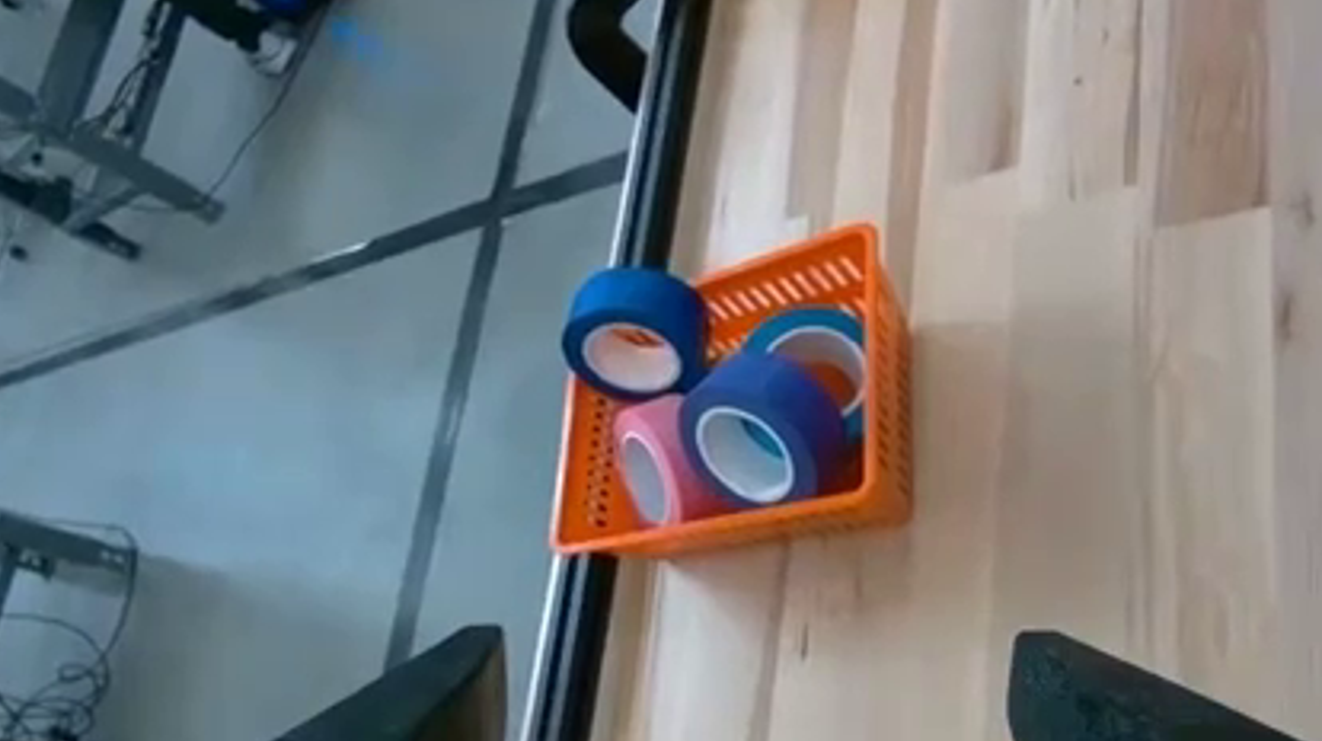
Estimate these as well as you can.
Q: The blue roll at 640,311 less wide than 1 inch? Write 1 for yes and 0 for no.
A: 0
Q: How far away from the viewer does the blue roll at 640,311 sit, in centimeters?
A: Approximately 41.9 centimeters.
